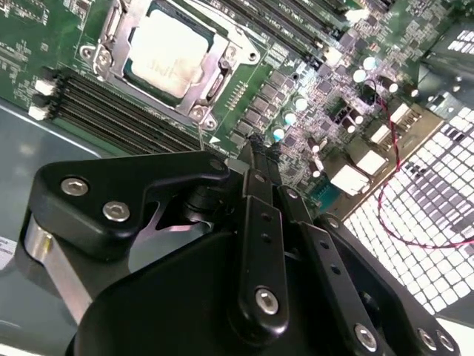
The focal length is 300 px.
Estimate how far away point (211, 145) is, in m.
0.226
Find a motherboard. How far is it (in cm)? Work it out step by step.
Location: (141, 77)
Opposite edges: (18, 105), (418, 105)
Size in pixels = 418 − 18 = 400 px
Physical size ≈ 28.3 cm
Depth = focal length × physical size ÷ size in pixels = 300 × 28.3 ÷ 400 = 21.2 cm
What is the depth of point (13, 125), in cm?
21.0
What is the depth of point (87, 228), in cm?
6.6
